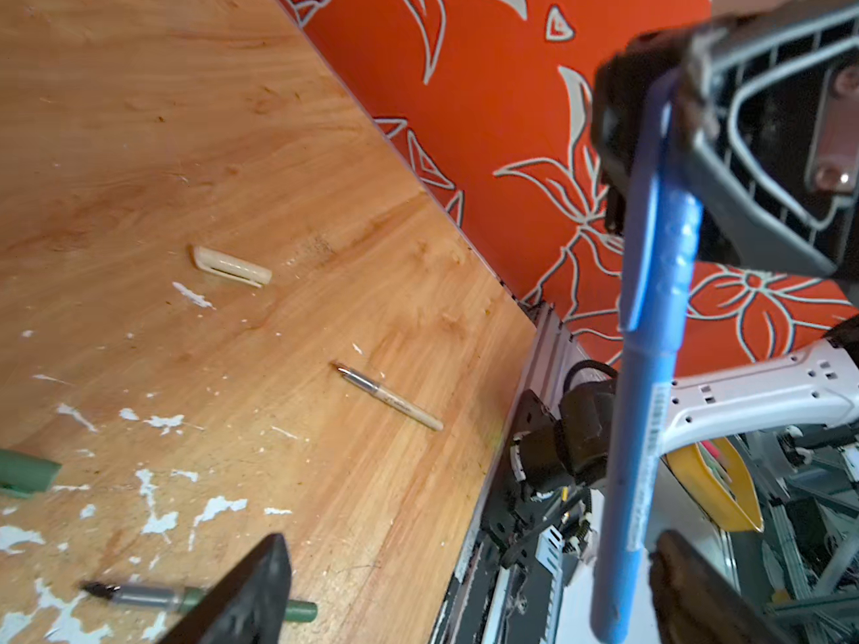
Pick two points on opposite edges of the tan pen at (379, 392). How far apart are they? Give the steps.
Physical size ≈ 12.3 cm
Edge pixels: (332, 365), (442, 428)
Apparent size = √((442 − 332)² + (428 − 365)²) = 127 px
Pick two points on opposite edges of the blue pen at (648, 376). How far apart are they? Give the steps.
Physical size ≈ 12.8 cm
Edge pixels: (626, 634), (676, 70)
Apparent size = √((676 − 626)² + (634 − 70)²) = 566 px
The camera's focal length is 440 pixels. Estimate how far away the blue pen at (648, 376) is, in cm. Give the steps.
Distance = focal length × physical size / apparent size = 440 × 12.8 / 566 = 10.0 cm
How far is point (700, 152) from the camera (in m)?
0.081
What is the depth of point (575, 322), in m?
0.768
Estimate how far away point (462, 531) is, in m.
0.401
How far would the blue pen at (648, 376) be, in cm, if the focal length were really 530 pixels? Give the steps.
Distance = focal length × physical size / apparent size = 530 × 12.8 / 566 = 12.0 cm
